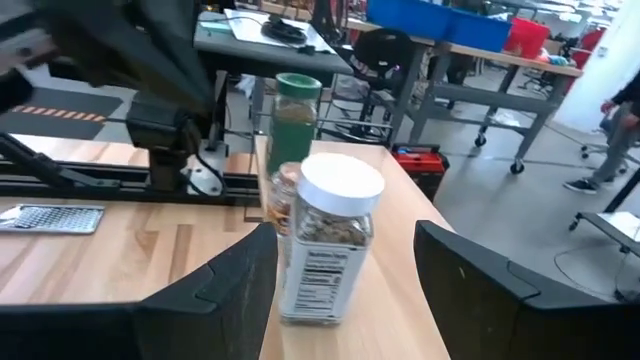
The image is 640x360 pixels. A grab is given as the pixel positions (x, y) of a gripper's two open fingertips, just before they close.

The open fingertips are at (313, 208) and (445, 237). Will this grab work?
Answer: No

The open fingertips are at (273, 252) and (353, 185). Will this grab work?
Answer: Yes

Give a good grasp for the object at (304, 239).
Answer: [[272, 209], [385, 225]]

